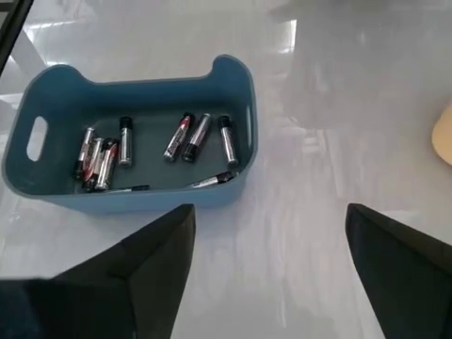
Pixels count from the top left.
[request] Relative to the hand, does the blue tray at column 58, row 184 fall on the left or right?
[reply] The answer is left.
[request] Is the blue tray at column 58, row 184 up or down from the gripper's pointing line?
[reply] The gripper should go down.
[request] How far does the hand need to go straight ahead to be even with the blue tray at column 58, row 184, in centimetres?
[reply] 11.2 centimetres along the approach axis.
